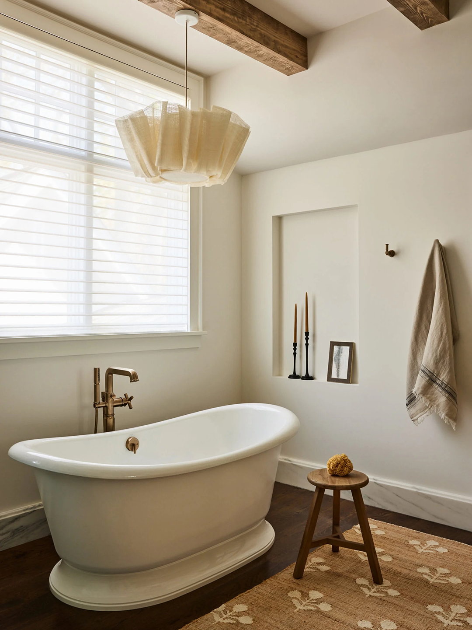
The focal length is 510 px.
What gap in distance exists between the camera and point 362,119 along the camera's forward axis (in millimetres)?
3039

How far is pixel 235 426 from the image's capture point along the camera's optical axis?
318 cm

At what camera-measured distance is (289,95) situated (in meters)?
3.09

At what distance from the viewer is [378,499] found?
3.21 meters

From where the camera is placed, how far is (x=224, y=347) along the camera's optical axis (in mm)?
3809

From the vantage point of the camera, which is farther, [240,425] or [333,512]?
[240,425]

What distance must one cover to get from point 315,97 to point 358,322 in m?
1.43

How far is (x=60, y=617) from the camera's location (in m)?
2.00

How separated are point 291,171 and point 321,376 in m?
1.48

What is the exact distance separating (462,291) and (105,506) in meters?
2.19

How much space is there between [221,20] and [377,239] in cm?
156

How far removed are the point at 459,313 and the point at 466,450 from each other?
2.54 ft

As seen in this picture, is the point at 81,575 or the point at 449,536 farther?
the point at 449,536

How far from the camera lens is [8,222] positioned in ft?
8.63

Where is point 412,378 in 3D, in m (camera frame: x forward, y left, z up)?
(3.00, -1.03, -0.37)

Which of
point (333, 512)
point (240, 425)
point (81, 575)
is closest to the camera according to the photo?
point (81, 575)

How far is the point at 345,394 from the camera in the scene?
3.41 metres

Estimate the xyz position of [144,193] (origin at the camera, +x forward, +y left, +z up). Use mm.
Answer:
(3258, 584, 773)

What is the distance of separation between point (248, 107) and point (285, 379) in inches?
73.6

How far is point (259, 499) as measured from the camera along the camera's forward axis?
252cm

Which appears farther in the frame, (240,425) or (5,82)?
(240,425)

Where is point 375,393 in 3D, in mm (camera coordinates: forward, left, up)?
(3262, -885, -499)

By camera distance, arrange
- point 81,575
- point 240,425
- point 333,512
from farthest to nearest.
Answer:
point 240,425
point 333,512
point 81,575
